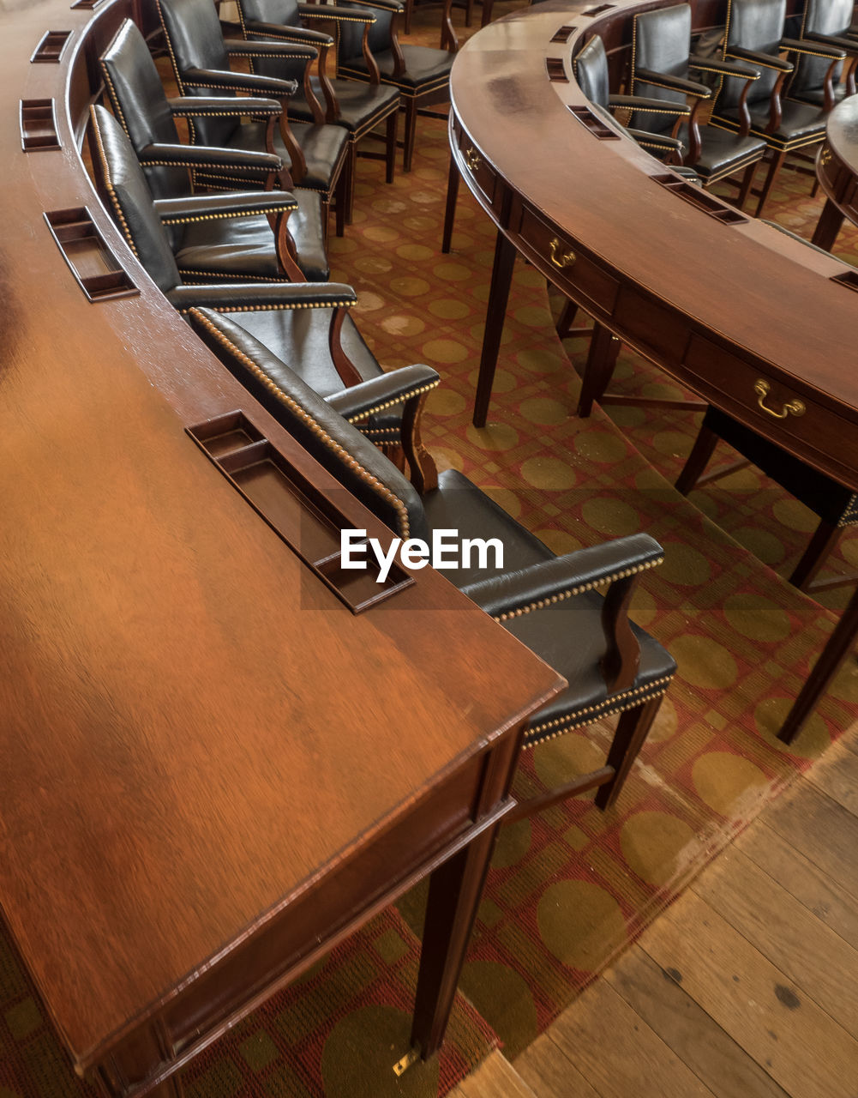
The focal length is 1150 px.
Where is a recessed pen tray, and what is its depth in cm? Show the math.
Pixel: (293, 509)
Opposite edges: (207, 420), (381, 600)
Size in pixels = sqrt((381 - 207)**2 + (600 - 420)**2) = 250 px
True size ~ 35.5 cm
Distance from the camera = focal length * true size / size in pixels = 1150 * 35.5 / 250 = 163.3 cm
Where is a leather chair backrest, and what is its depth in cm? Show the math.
Pixel: (318, 427)
Opposite edges: (193, 310), (428, 535)
Size in pixels = sqrt((428 - 193)**2 + (535 - 310)**2) = 325 px
True size ~ 47.3 cm
Distance from the camera = focal length * true size / size in pixels = 1150 * 47.3 / 325 = 167.4 cm
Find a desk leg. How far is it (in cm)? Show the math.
Pixel: (449, 937)
Opposite edges: (423, 1055), (486, 829)
Size in pixels = sqrt((486 - 423)**2 + (1055 - 829)**2) = 235 px
True size ~ 34.3 cm
Distance from the camera = focal length * true size / size in pixels = 1150 * 34.3 / 235 = 167.9 cm
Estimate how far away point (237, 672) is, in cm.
140.2
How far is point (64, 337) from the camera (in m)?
1.907
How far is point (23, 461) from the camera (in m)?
1.656
